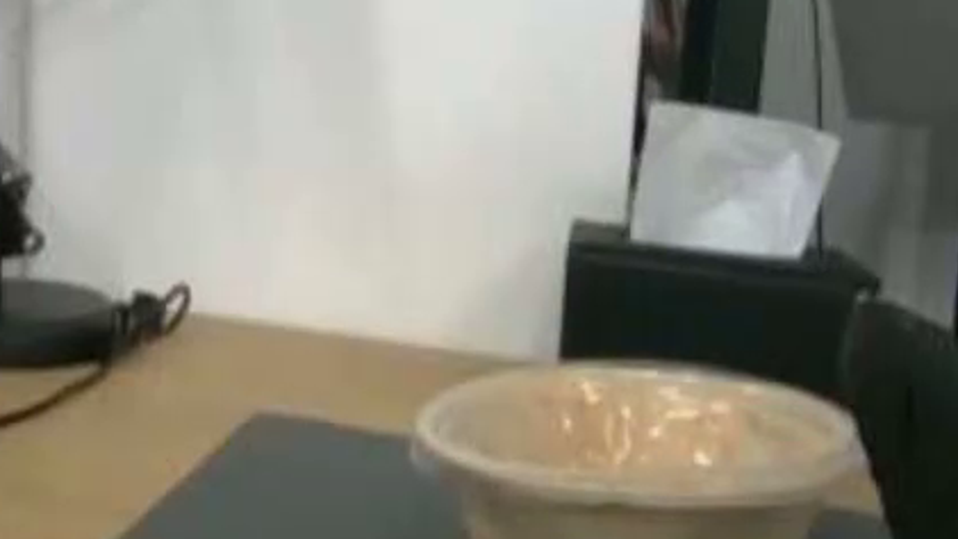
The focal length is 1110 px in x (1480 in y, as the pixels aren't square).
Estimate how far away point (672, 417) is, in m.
0.54
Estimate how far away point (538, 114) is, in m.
0.89
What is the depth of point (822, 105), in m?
2.75
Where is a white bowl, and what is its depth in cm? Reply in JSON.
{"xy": [638, 499], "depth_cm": 40.9}
